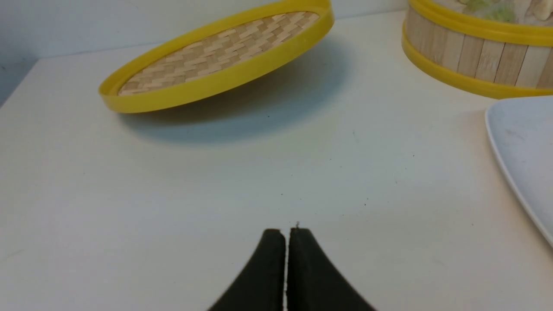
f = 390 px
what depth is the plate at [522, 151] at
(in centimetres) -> 31.9 centimetres
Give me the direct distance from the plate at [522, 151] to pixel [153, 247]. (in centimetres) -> 30.1 centimetres
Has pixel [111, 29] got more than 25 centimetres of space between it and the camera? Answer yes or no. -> yes
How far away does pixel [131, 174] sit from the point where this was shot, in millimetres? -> 354 millimetres
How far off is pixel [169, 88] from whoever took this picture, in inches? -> 12.4 inches
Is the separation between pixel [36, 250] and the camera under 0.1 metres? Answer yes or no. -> no
